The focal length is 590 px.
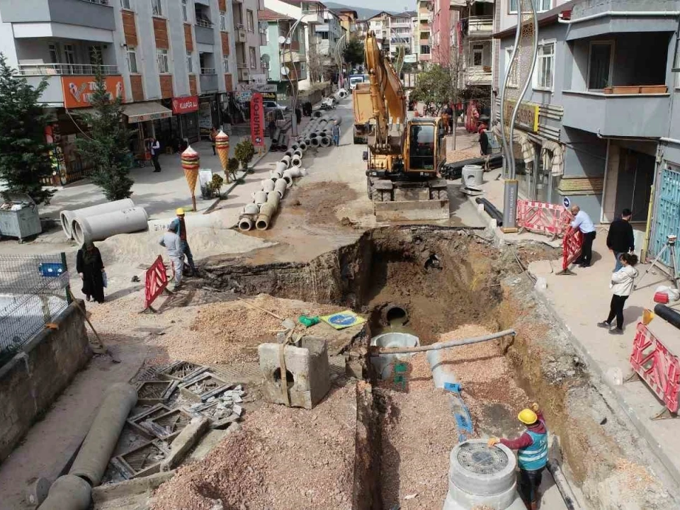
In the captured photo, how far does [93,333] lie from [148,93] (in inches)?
884

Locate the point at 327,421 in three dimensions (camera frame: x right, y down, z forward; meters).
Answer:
(-0.17, 2.43, 8.56)

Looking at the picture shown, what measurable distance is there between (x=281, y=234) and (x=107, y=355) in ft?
26.4

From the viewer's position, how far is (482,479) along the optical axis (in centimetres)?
702

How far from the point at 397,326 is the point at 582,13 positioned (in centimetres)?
969

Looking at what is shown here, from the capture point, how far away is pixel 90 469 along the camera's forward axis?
7.30m

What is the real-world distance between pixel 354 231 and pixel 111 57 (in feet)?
56.4

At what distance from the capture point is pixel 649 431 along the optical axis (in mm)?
7650

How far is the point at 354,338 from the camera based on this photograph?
1149cm

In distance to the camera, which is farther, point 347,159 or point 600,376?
point 347,159

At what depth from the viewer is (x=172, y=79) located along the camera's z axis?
1346 inches

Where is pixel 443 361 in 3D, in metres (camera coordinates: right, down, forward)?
(2.23, 2.28, 12.45)

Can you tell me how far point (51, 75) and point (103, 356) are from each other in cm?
1648

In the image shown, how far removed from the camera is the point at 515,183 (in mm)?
16167

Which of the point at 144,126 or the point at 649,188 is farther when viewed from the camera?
the point at 144,126

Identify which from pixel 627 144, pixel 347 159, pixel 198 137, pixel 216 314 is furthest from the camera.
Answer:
pixel 198 137

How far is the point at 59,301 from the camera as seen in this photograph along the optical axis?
1056cm

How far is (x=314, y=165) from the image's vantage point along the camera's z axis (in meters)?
31.2

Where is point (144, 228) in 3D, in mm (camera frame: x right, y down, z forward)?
(-6060, -829, 18659)

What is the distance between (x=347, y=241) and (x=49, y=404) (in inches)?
377

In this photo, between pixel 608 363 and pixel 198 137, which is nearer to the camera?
pixel 608 363

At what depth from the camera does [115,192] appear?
2050cm

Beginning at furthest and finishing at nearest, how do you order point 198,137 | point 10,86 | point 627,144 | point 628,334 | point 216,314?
1. point 198,137
2. point 10,86
3. point 627,144
4. point 216,314
5. point 628,334
